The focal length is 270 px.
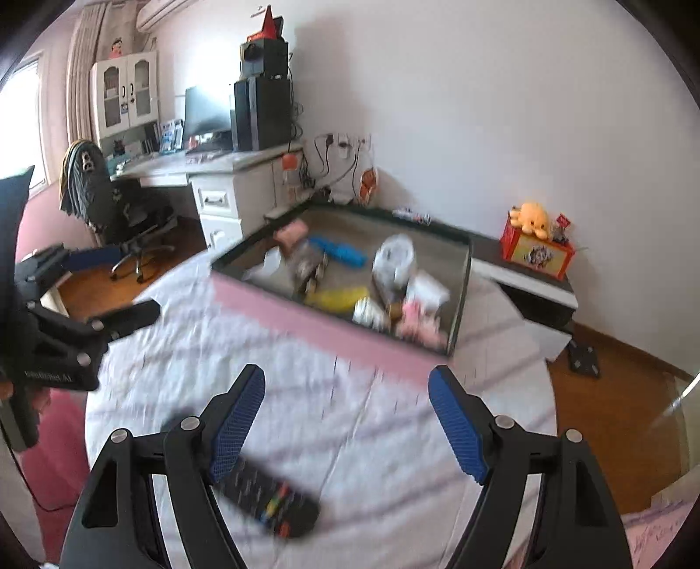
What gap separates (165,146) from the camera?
151.7cm

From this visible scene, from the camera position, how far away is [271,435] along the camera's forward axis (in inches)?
7.86

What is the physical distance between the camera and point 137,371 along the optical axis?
0.227 metres

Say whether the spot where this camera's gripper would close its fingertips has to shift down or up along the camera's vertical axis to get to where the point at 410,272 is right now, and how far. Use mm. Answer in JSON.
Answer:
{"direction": "up", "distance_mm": 67}

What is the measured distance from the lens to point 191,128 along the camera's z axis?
49.92 inches

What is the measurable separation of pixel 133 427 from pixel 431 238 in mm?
451

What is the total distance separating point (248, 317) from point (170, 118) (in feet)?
7.411

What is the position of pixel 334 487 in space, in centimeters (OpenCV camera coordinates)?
(-0.8, 14.1, 16.8)

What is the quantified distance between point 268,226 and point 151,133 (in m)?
2.319

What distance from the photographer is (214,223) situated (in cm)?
112.1

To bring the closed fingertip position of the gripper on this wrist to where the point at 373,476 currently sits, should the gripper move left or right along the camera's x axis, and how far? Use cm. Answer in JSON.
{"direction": "right", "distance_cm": 2.1}

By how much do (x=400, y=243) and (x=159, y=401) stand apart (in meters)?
0.313

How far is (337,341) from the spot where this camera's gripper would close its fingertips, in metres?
0.125

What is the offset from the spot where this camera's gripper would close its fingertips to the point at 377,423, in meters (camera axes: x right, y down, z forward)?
(0.027, 0.069, 0.083)

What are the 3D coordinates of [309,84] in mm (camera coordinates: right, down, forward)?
(-181, -1096, 1046)

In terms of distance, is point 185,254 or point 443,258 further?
point 185,254

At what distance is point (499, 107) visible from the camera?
80.1 centimetres

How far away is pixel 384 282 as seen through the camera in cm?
31.9

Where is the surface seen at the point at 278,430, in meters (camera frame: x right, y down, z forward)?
(-0.056, 0.109, 0.204)

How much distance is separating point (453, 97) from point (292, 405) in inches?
50.34

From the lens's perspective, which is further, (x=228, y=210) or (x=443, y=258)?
(x=228, y=210)

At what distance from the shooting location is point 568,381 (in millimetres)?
985

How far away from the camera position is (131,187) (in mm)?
1265

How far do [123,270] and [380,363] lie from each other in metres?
2.235

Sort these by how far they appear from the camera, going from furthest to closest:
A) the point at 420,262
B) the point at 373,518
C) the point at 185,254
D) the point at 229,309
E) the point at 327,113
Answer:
the point at 185,254 → the point at 327,113 → the point at 420,262 → the point at 229,309 → the point at 373,518

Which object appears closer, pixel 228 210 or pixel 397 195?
pixel 228 210

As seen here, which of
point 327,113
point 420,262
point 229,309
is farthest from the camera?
point 327,113
